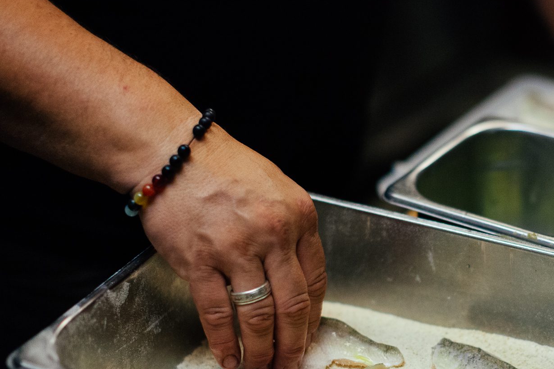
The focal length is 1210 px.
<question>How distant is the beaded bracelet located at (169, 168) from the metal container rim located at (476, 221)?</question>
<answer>21.0 centimeters</answer>
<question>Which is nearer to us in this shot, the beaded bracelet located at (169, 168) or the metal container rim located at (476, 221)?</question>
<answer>The closer one is the beaded bracelet.</answer>
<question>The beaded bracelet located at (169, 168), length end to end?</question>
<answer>close to 7.0 centimeters</answer>
